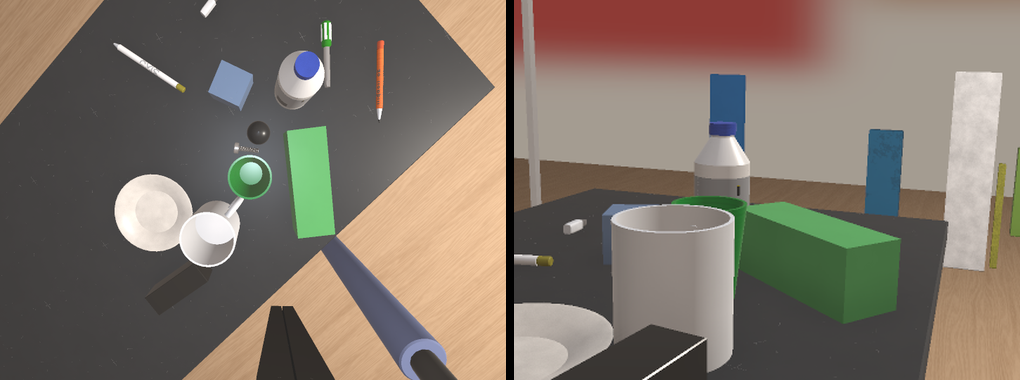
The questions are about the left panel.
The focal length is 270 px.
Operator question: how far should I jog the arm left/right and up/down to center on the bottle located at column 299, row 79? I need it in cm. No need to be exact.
4 to the right, then 18 up
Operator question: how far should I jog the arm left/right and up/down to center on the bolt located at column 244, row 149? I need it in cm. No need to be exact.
4 to the left, then 10 up
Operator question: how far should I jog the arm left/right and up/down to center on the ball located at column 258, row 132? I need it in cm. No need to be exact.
1 to the left, then 12 up
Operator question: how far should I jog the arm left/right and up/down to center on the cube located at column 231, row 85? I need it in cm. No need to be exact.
5 to the left, then 19 up
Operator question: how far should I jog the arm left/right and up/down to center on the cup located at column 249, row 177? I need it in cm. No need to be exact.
3 to the left, then 5 up
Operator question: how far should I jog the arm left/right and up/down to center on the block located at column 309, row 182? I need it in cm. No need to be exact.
7 to the right, then 4 up
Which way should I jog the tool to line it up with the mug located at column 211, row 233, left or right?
left
